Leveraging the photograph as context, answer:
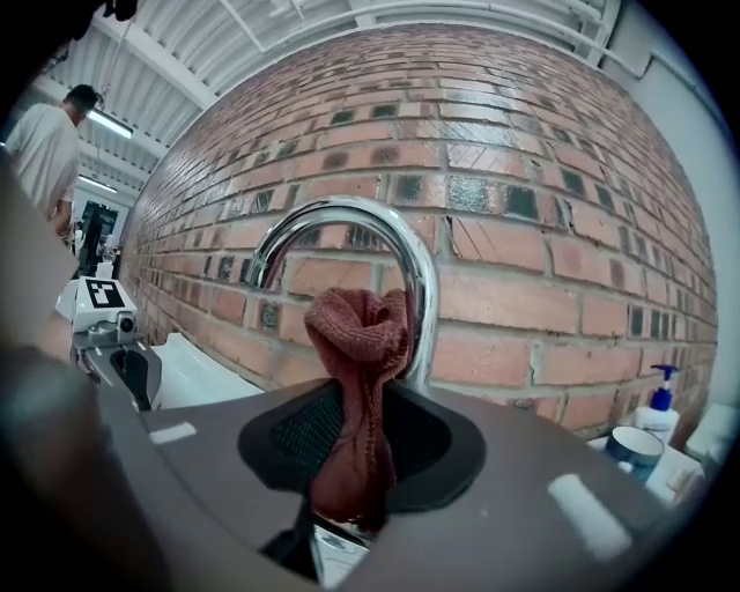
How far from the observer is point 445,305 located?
17.1 cm

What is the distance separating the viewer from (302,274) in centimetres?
21.7

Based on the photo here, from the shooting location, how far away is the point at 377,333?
0.082 metres

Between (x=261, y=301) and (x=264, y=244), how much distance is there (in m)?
0.144

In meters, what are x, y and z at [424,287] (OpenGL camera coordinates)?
(0.033, 0.003, -0.101)

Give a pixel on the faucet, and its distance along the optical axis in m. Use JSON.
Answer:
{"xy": [424, 278], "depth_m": 0.101}

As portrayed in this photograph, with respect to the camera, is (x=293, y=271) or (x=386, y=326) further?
(x=293, y=271)

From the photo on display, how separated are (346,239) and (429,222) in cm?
10.0

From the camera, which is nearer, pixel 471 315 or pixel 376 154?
pixel 471 315

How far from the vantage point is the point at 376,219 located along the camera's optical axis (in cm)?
11.0

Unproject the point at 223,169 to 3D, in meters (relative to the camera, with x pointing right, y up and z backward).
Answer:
(-0.393, 0.334, -0.330)

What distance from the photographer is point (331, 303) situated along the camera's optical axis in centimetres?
10.0

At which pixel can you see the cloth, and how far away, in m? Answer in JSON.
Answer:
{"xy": [355, 383], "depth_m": 0.095}

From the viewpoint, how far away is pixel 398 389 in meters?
0.084

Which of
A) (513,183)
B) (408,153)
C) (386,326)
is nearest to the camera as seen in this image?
(386,326)

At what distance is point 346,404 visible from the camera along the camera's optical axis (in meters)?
0.094

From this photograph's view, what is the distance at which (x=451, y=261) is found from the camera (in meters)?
0.174

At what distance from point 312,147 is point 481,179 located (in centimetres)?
27.5

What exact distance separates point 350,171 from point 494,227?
0.660 ft
